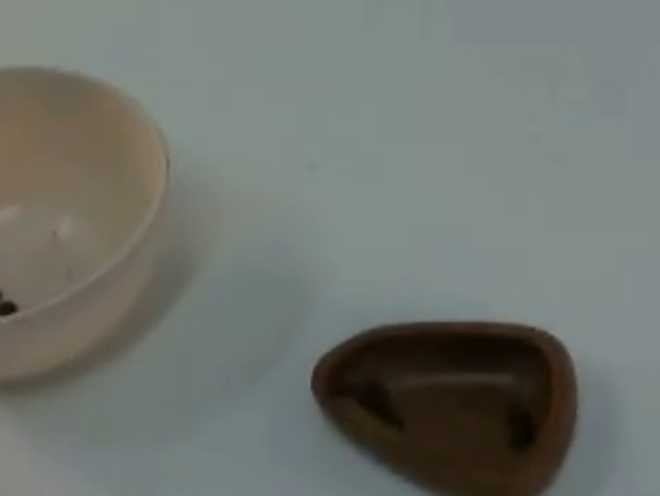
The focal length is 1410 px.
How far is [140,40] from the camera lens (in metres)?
0.702

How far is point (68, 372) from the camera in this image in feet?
1.821

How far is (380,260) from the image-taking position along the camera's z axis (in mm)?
586

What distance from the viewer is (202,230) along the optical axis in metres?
0.605

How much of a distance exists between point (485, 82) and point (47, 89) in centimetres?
20.5

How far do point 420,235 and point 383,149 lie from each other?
2.23 inches

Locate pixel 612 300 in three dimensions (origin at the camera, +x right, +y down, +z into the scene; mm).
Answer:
(110, 20, 563)

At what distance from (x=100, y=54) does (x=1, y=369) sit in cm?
22.8

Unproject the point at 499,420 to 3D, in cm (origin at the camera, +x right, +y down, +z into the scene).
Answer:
(6.1, 6.3, 51.9)

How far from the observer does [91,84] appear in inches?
22.58

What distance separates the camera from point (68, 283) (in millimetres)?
587

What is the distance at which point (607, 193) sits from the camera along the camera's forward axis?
60.4 centimetres

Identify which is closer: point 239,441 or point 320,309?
point 239,441

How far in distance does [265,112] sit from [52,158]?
0.354 ft

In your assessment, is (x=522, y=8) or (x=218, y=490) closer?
(x=218, y=490)

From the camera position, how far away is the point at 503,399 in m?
0.522

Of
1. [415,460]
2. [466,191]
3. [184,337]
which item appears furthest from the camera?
[466,191]

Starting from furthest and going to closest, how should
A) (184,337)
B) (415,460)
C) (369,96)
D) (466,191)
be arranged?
(369,96) > (466,191) > (184,337) > (415,460)

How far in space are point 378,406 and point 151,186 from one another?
120 mm

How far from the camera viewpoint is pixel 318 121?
64.9 centimetres

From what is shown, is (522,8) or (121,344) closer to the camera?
(121,344)

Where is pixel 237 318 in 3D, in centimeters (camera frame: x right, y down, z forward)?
(-3.7, 2.9, 56.9)

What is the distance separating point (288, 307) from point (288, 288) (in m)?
0.010
